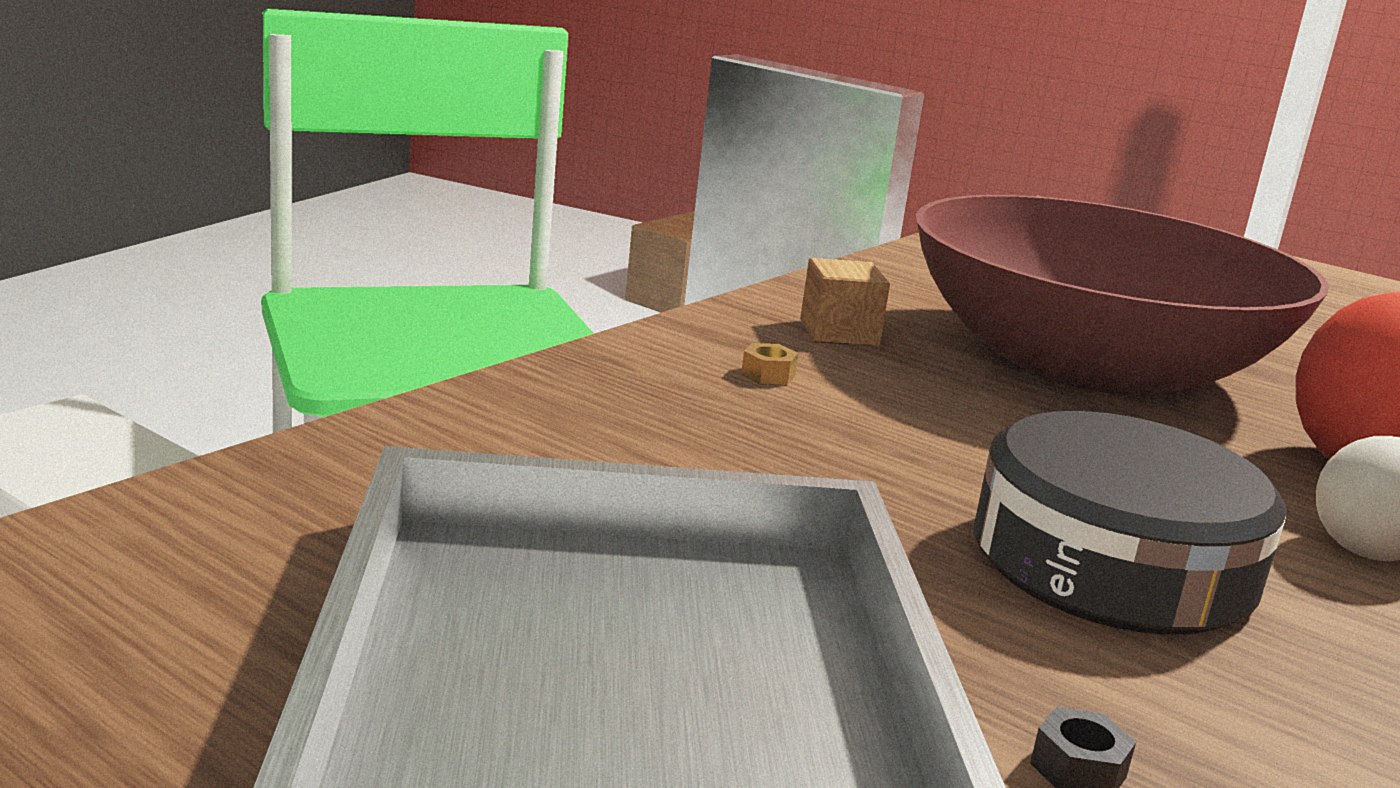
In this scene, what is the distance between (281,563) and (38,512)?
2.83 inches

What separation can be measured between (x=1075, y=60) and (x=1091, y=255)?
326.1 centimetres

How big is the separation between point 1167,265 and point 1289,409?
102 mm

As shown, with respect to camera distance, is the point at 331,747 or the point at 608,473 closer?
the point at 331,747

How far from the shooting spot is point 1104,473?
1.252 feet

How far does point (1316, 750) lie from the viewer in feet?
1.067

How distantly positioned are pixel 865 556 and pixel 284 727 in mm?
168

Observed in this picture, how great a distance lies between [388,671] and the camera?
0.308 metres

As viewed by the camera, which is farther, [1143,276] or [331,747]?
[1143,276]

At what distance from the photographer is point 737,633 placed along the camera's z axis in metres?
0.340

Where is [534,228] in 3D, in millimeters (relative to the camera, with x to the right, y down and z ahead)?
(-251, -251, 2017)

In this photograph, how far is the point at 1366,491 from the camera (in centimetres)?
41.2

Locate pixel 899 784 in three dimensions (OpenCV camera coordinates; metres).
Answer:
(0.043, 0.085, 0.290)

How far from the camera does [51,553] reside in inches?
13.61

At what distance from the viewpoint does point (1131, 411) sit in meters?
0.535

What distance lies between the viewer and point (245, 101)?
12.443 ft
